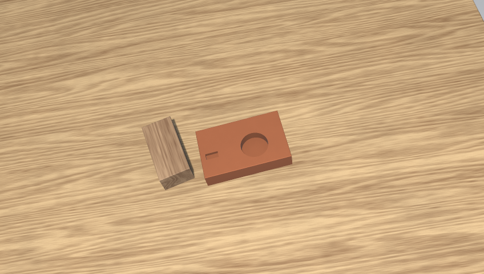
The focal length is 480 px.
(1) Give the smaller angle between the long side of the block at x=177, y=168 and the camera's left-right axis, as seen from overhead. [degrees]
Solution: 68°.
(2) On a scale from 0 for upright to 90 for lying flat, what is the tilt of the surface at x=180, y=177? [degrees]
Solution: 0°.
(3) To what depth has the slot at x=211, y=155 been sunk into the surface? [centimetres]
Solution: 0.4 centimetres.
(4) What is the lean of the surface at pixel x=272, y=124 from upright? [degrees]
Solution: 90°.
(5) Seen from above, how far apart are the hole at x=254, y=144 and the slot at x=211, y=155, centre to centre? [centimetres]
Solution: 4.9 centimetres.
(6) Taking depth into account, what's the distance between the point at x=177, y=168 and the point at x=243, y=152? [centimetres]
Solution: 7.7 centimetres.
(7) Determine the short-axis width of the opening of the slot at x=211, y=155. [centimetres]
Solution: 0.7 centimetres.
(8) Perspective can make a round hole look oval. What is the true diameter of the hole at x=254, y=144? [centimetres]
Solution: 3.1 centimetres.
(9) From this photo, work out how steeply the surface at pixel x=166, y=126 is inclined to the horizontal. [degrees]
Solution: 0°.
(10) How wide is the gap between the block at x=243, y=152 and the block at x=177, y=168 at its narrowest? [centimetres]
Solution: 1.3 centimetres.
